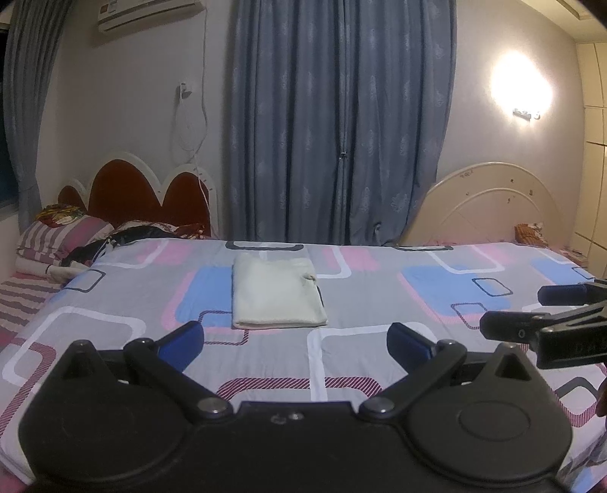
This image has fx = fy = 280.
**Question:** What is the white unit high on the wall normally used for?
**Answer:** It is an air conditioner, normally used to cool a room.

**Question:** Let me know the depth of point column 309, row 84. Measure in metres. Just the number.
**Answer:** 1.43

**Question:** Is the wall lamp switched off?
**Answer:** No, it is lit.

**Question:** The folded cream garment at column 277, row 296 and point column 64, row 147: distance? Measure in metres. Just the number.
**Answer:** 2.21

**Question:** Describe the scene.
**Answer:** A bedroom is seen from above a black gripper, with a patterned bedspread stretching across the view and a folded cream cloth lying on it. Behind it are rounded headboards, long grey-blue curtains and a pale wall. A wall lamp glows on the right, and striped bedding is piled on the left.

**Question:** From where this photo was taken, how far away is point column 336, row 68? Measure in metres. Just the number.
**Answer:** 1.40

**Question:** What's the camera's distance to the folded cream garment at column 277, row 296? Measure in metres. Just the number.
**Answer:** 0.59

